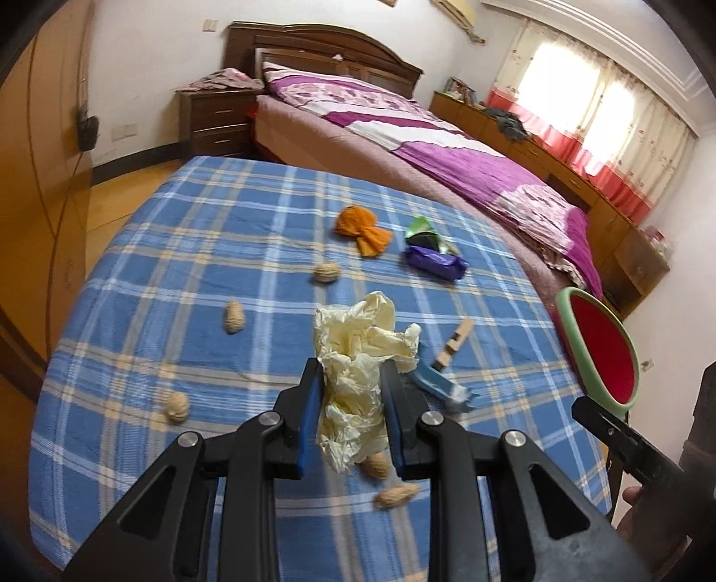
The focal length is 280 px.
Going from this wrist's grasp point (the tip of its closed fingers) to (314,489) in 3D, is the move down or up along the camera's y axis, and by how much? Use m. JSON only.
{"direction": "down", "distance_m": 0.082}

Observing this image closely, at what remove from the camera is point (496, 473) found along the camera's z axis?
6.1 centimetres

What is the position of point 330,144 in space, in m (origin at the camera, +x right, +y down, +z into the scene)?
(-0.105, -0.635, 1.031)

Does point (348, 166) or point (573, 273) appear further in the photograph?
point (348, 166)

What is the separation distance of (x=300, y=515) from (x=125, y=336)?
0.578ft

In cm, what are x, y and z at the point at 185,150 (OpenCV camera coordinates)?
(-104.6, -89.4, 128.1)

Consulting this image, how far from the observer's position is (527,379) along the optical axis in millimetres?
242

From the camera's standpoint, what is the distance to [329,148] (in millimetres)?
1042

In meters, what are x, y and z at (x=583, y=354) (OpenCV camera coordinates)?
(0.300, 0.077, 0.262)

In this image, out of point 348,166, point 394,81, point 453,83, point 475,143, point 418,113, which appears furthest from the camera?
point 453,83

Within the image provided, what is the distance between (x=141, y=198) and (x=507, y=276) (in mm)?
1630

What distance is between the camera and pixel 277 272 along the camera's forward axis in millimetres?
245

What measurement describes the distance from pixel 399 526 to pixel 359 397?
0.11 m

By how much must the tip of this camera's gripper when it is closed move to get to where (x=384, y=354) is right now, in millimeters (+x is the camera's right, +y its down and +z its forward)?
(14, -8, -7)

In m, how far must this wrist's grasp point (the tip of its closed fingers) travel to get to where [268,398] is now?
0.08

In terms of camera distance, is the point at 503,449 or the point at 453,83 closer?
the point at 503,449

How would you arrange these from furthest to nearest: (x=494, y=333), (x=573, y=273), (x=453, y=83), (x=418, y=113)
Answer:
(x=453, y=83)
(x=418, y=113)
(x=573, y=273)
(x=494, y=333)

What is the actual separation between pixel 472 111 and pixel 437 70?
0.68 meters

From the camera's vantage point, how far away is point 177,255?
0.724 feet

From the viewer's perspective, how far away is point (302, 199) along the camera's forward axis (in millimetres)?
343

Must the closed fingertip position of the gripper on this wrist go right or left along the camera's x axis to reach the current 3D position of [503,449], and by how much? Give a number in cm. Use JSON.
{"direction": "right", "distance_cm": 4.3}

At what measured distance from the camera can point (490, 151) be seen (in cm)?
170.5

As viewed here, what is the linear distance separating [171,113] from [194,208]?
167.5 centimetres

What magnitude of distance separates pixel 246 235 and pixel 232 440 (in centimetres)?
23.6

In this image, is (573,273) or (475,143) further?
(475,143)

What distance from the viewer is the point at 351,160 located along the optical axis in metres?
0.99

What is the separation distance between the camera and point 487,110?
2.40m
